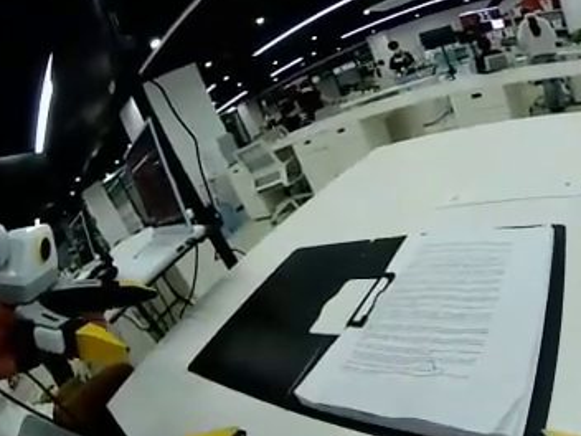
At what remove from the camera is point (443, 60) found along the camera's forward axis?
5.051 meters

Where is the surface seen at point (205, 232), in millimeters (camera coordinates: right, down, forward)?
(-174, 23, 698)

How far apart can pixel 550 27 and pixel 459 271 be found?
15.097ft

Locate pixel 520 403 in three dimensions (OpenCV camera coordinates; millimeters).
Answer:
(158, 128, 179)

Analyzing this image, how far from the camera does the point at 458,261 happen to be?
377mm

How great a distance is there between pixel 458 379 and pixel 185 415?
347mm

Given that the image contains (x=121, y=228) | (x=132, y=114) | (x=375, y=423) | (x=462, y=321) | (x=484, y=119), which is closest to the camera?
(x=375, y=423)

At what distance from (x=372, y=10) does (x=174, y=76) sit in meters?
3.438

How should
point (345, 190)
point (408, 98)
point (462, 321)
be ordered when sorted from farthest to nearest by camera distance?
point (408, 98)
point (345, 190)
point (462, 321)

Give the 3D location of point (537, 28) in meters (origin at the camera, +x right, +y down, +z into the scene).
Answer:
(2.731, -2.569, 3.076)

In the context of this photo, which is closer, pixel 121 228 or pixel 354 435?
pixel 354 435

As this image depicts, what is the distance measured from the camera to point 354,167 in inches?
44.81

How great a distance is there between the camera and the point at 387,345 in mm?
316

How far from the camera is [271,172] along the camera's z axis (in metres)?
3.529

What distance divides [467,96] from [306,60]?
4355 millimetres

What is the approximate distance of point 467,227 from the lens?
45.7 cm

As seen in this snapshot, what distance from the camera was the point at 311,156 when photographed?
10.142ft

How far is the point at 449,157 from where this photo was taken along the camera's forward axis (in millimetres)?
800

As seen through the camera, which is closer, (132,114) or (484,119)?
(484,119)

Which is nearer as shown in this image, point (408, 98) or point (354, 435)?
point (354, 435)

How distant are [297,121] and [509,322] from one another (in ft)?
16.962

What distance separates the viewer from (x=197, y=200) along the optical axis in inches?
33.31

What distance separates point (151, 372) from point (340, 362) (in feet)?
1.340
